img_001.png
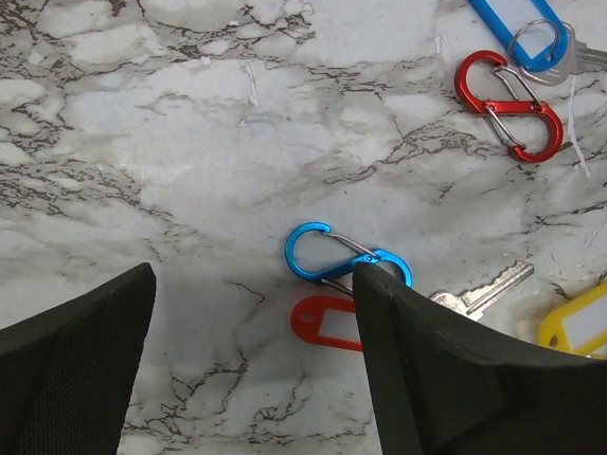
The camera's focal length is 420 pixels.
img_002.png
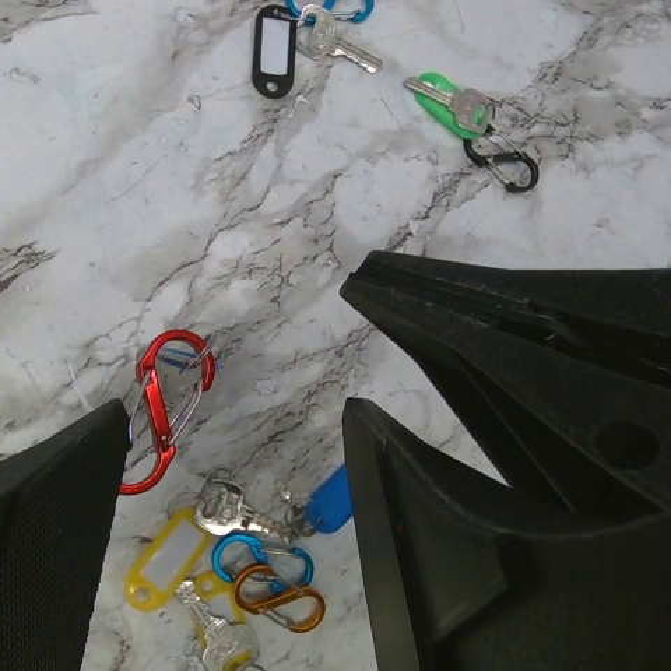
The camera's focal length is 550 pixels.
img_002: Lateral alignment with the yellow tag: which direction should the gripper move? left
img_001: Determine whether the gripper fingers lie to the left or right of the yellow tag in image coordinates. left
